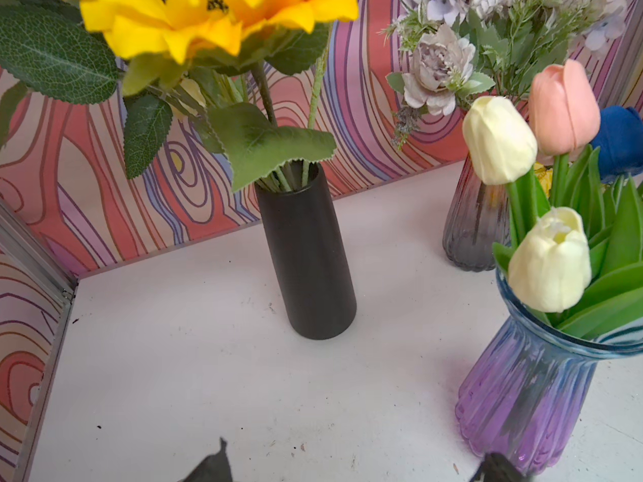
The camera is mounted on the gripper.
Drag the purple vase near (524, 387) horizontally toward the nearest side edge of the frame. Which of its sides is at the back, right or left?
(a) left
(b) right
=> (a)
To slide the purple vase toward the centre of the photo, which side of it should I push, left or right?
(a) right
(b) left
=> (a)
